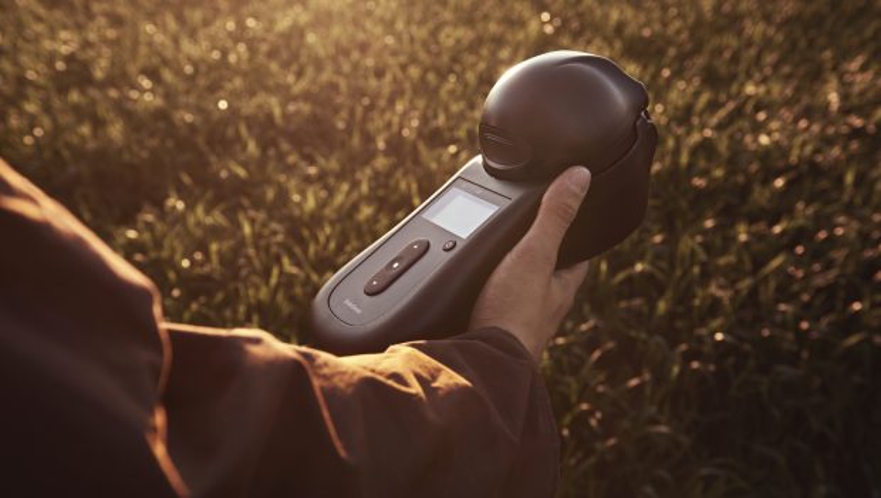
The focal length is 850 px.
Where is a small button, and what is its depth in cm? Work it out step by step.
Position in the image: (395, 266)
Edge pixels: (365, 293), (427, 241)
Size in pixels = √((427 − 365)² + (293 − 241)²) = 81 px
True size ≈ 5.0 cm
Depth = focal length × true size ÷ size in pixels = 850 × 5.0 ÷ 81 = 52.5 cm
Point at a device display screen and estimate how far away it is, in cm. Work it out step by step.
Position in the image: (459, 212)
Edge pixels: (422, 215), (498, 208)
Size in pixels = √((498 − 422)² + (215 − 208)²) = 76 px
True size ≈ 4.9 cm
Depth = focal length × true size ÷ size in pixels = 850 × 4.9 ÷ 76 = 54.8 cm
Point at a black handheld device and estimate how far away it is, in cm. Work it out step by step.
Position in the image: (500, 202)
Edge pixels: (324, 347), (640, 83)
Size in pixels = √((640 − 324)² + (347 − 83)²) = 412 px
True size ≈ 25.7 cm
Depth = focal length × true size ÷ size in pixels = 850 × 25.7 ÷ 412 = 53.0 cm
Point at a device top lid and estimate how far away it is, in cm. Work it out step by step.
Position in the image: (559, 115)
Edge pixels: (479, 140), (645, 91)
Size in pixels = √((645 − 479)² + (140 − 91)²) = 173 px
True size ≈ 10.8 cm
Depth = focal length × true size ÷ size in pixels = 850 × 10.8 ÷ 173 = 53.1 cm
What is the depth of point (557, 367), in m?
0.714
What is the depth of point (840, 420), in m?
0.681
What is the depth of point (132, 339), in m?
0.317
